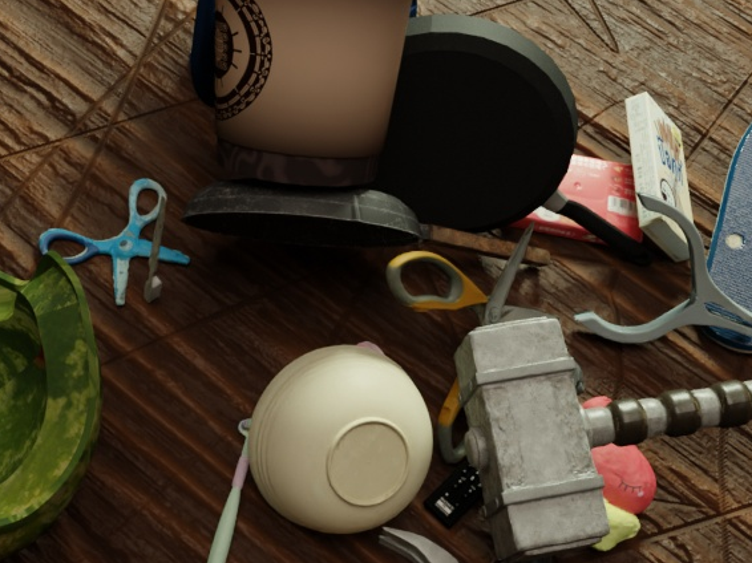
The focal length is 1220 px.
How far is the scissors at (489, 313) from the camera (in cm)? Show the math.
Edges: (414, 250), (455, 463)
Actual size across the line of sight ~ 18.3 cm
Apparent size = sqrt((455 - 414)**2 + (463 - 250)**2) = 217 px
Distance from the camera = focal length * actual size / apparent size = 1220 * 18.3 / 217 = 102.9 cm
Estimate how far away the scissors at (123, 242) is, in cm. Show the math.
Edges: (41, 255), (163, 187)
Actual size across the line of sight ~ 12.5 cm
Apparent size = sqrt((163 - 41)**2 + (255 - 187)**2) = 140 px
Distance from the camera = focal length * actual size / apparent size = 1220 * 12.5 / 140 = 108.9 cm
